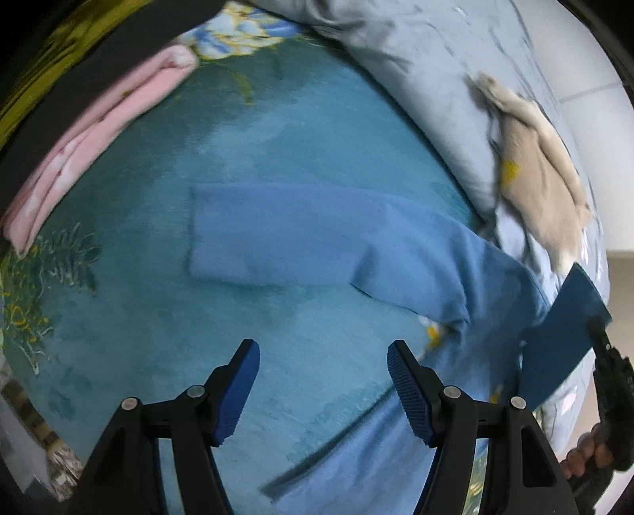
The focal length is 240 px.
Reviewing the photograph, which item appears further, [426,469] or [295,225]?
[426,469]

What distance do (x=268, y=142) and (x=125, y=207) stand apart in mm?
145

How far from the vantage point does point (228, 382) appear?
3.16 inches

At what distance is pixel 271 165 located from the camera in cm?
19.7

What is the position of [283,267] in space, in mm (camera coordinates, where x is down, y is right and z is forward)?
(-9, -30, 202)

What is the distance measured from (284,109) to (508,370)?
461 mm

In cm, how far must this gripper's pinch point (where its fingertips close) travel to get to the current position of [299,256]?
9.4

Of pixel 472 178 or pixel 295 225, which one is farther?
pixel 472 178

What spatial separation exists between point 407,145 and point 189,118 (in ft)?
0.762

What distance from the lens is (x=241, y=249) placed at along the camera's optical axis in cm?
19.2

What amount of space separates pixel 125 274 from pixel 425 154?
336mm

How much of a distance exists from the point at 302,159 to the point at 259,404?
22.9 centimetres

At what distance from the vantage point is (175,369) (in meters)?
0.177

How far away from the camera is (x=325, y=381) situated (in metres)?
0.217

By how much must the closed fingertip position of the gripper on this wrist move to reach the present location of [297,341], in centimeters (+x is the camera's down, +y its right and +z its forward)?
(2.1, -1.9, 7.8)

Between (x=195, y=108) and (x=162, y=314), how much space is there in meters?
0.197

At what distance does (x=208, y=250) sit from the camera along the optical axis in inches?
7.22

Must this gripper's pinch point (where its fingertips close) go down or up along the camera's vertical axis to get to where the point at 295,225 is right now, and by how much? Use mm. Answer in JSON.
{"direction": "up", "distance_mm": 80}

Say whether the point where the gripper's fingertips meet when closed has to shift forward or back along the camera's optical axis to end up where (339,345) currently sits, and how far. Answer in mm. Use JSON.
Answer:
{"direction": "forward", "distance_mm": 89}

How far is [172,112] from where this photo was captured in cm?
16.5

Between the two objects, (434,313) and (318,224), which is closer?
(318,224)

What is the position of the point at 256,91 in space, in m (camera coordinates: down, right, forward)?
(-0.190, -0.065, 0.188)

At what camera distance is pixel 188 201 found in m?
0.178

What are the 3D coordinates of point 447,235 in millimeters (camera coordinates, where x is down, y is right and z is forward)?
(-48, 143, 244)

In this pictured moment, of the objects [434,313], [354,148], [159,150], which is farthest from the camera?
[434,313]

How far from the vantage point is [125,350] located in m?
0.161

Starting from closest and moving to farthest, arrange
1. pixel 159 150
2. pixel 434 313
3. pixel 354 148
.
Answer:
pixel 159 150 < pixel 354 148 < pixel 434 313
